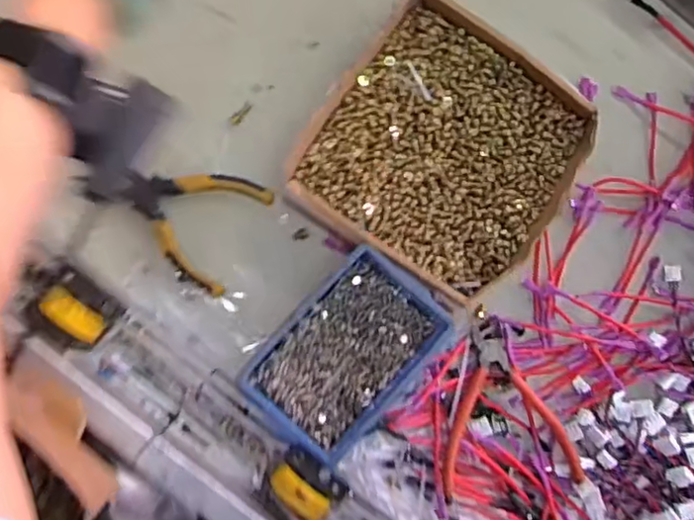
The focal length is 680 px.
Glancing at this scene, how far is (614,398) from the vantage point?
558 mm

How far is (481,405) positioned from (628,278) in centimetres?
17.3

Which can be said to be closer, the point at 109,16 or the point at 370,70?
the point at 109,16

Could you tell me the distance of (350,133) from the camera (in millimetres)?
555

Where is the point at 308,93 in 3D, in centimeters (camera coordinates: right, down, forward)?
(-3.4, -14.5, 59.6)

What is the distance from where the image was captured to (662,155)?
60.4 cm

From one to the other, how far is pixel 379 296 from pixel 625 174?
0.830 ft

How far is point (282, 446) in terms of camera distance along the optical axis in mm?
506

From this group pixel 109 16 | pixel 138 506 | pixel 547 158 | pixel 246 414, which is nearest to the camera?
pixel 109 16

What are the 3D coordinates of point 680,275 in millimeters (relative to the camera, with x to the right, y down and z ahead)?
(287, 13, 580)

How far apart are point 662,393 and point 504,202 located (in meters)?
0.211

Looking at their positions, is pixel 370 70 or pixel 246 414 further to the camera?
pixel 370 70

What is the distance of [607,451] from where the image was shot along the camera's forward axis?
21.67 inches

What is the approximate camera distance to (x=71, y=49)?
13.33 inches

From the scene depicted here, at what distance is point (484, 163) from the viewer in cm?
56.8

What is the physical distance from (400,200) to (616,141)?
0.694 ft

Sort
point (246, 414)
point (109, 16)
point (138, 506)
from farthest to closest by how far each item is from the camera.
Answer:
point (246, 414), point (138, 506), point (109, 16)

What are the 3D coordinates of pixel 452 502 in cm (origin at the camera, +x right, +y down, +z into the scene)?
(8.4, 19.3, 53.5)

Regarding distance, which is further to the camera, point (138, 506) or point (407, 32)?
point (407, 32)

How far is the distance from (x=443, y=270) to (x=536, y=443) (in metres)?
0.164

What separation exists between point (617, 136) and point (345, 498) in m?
0.391

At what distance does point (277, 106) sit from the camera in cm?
58.4

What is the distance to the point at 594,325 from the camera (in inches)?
22.47
